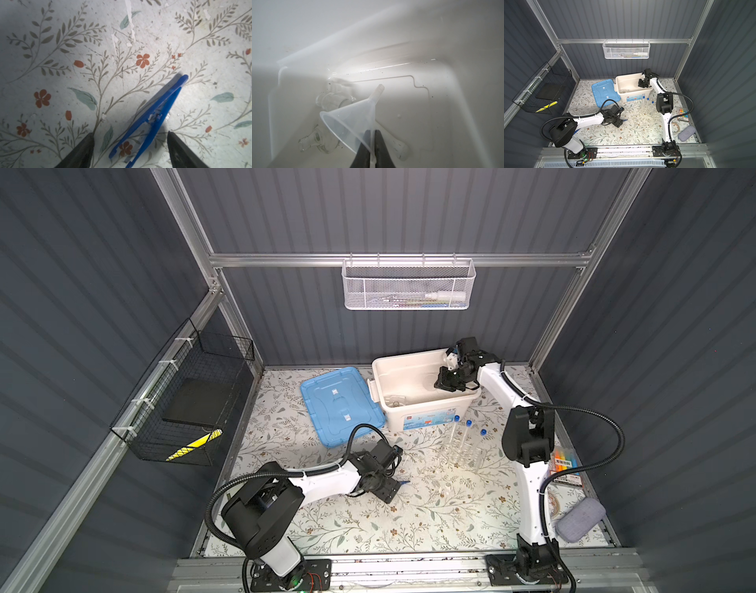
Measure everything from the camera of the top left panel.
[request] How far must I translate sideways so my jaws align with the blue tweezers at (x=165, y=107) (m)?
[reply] right 0.035
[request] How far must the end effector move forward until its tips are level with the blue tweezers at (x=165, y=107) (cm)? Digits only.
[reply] 1.3
